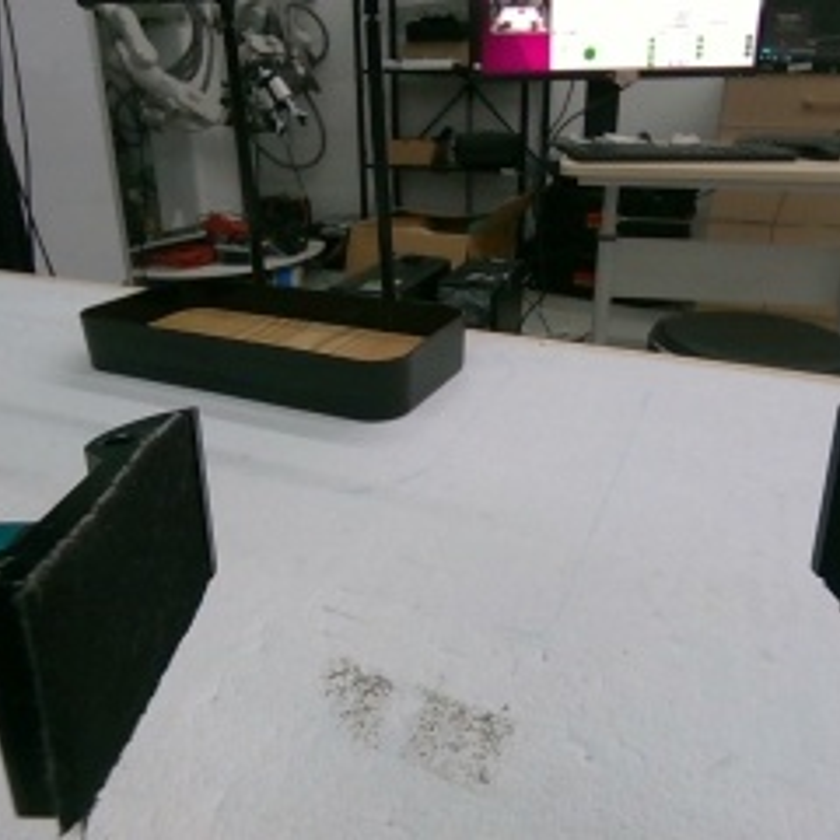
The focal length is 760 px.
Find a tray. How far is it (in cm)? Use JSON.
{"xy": [295, 327], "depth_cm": 45.3}
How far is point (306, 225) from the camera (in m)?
3.025
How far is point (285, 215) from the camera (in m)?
2.995
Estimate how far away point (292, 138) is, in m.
3.249
